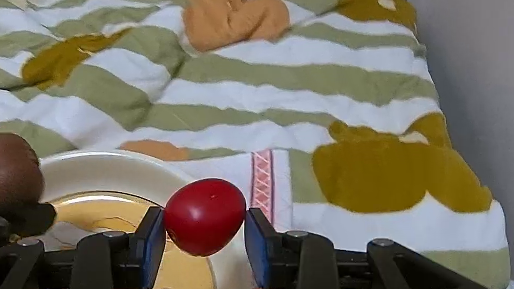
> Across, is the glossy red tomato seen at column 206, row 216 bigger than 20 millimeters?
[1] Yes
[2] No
1
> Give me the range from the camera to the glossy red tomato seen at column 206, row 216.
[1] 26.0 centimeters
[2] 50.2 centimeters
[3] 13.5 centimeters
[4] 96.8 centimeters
3
